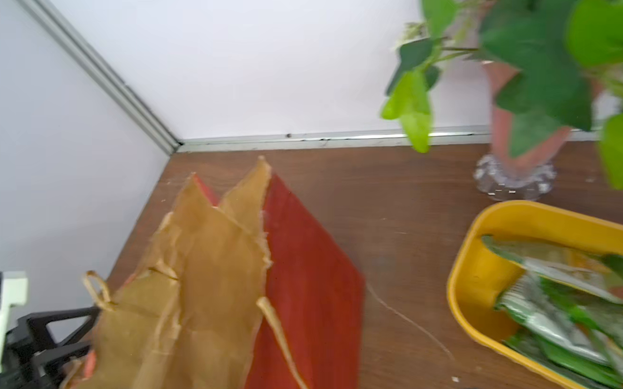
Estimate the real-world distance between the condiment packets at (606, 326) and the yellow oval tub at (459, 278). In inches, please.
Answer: 4.8
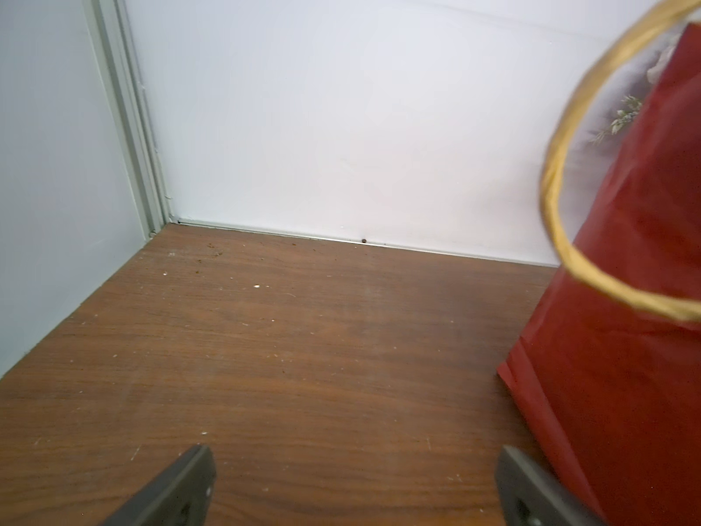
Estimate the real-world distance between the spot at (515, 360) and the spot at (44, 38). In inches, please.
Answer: 20.5
